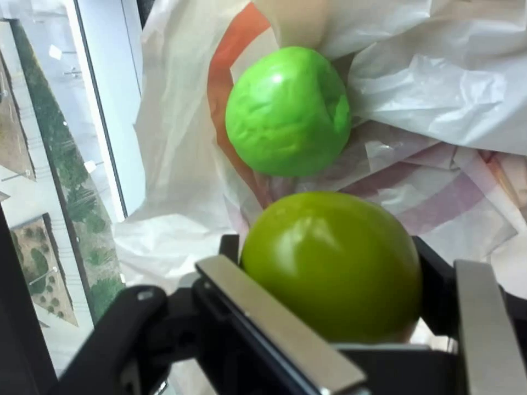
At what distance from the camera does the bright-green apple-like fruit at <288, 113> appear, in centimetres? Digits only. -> 21.3
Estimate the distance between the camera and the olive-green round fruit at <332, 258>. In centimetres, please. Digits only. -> 12.4
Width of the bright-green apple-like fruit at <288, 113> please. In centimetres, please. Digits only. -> 7.2
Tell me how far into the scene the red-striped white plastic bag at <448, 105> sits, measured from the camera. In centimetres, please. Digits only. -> 22.9
